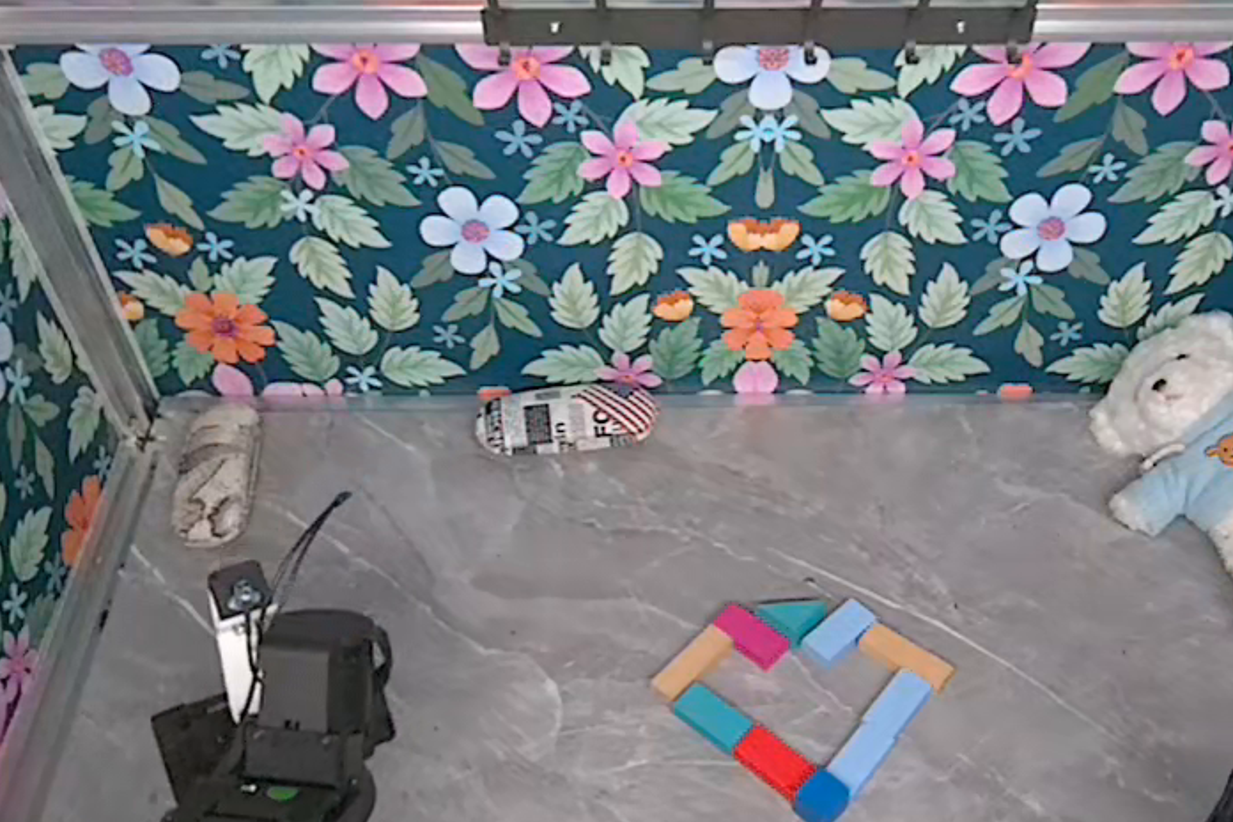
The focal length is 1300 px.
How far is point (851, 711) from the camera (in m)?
1.016
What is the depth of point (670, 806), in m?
0.969
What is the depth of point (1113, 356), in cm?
122.4
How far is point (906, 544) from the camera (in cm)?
112.1
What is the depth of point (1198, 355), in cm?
112.4
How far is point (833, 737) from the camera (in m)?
1.000
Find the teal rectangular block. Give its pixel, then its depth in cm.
(704, 707), 101.7 cm
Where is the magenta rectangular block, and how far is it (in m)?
(753, 638), 1.050 m
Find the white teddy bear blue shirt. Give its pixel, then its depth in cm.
(1232, 450), 107.7 cm
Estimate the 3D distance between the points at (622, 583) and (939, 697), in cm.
27.9
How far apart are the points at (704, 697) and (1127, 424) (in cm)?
46.2
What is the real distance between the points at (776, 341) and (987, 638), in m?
0.343
